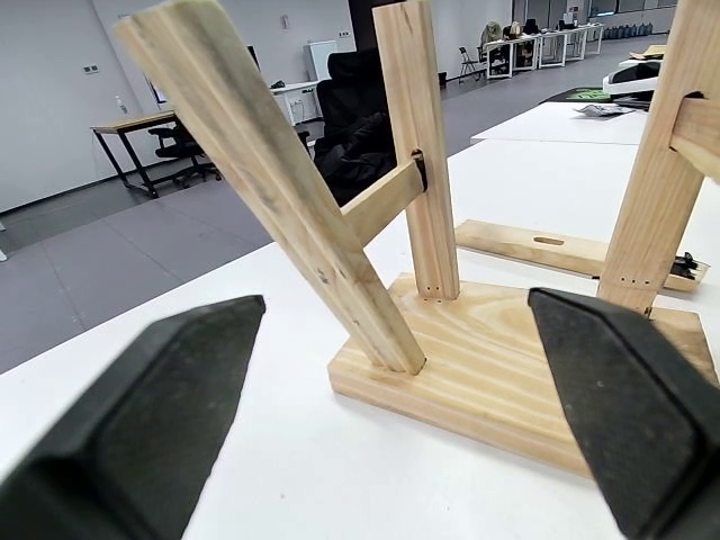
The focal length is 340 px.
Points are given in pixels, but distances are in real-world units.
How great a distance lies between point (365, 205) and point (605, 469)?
15.8cm

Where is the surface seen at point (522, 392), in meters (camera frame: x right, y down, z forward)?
(0.091, 0.065, 0.212)

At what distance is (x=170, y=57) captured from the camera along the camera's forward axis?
0.12 m

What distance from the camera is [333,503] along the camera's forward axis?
20.2 centimetres

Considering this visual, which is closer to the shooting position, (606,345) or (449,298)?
(606,345)

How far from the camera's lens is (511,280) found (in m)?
0.36

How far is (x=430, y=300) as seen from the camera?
0.30 m

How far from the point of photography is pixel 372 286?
18.8cm

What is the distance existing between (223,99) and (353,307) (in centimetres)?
11.5

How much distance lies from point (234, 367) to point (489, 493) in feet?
0.58

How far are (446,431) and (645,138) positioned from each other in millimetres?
210

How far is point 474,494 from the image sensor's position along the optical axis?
0.19 meters

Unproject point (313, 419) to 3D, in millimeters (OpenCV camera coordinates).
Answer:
(-46, 97, 252)

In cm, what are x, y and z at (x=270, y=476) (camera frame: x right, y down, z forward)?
(-6.8, 12.2, 22.1)

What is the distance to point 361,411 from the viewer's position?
0.25 metres

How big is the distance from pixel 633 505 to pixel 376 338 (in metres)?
0.16

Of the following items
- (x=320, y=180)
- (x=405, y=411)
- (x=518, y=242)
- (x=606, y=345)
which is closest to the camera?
(x=606, y=345)

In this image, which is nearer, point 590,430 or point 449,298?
point 590,430

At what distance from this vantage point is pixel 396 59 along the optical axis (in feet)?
0.69

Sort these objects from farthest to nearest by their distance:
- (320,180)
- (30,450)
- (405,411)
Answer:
(405,411) → (320,180) → (30,450)

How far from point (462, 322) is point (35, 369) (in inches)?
16.48

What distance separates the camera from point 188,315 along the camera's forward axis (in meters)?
0.07
